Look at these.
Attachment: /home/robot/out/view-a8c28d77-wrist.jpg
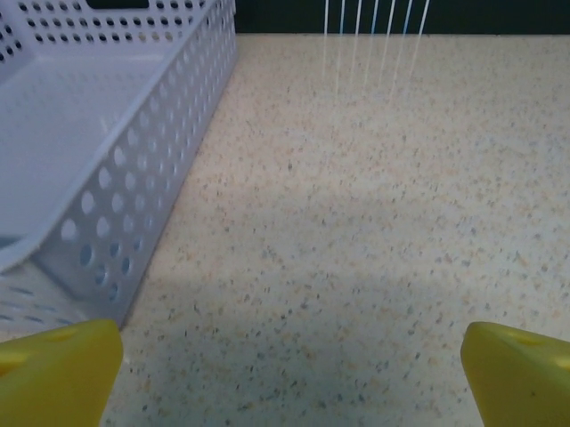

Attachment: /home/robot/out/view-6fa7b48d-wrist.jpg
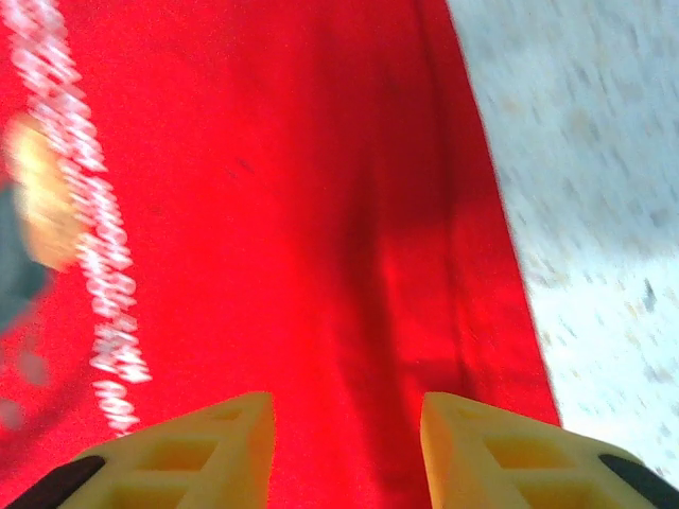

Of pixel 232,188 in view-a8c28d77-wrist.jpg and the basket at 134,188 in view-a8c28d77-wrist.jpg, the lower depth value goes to the basket at 134,188 in view-a8c28d77-wrist.jpg.
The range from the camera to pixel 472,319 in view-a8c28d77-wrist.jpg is 17 centimetres.
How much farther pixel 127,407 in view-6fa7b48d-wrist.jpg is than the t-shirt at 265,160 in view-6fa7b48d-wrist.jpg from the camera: 3 centimetres.
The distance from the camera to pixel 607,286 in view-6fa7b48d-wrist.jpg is 13 centimetres.
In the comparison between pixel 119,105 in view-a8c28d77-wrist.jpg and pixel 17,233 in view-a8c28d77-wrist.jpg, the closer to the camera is pixel 17,233 in view-a8c28d77-wrist.jpg.
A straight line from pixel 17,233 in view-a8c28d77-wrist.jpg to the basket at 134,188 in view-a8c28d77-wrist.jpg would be 11 centimetres long.
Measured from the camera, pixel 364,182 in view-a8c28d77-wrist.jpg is 24 centimetres away.
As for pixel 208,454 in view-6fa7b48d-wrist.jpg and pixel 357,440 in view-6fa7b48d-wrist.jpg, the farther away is pixel 357,440 in view-6fa7b48d-wrist.jpg.
